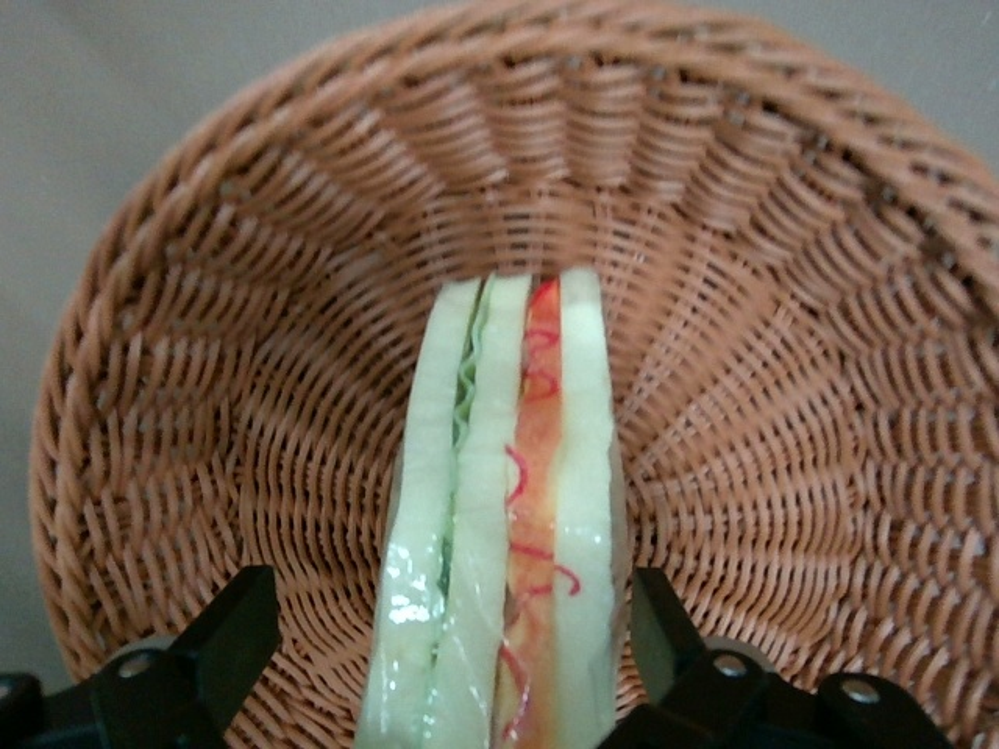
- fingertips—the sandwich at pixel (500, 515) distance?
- From the end effector fingertips to the sandwich at pixel (500, 515) it is 4.0 centimetres.
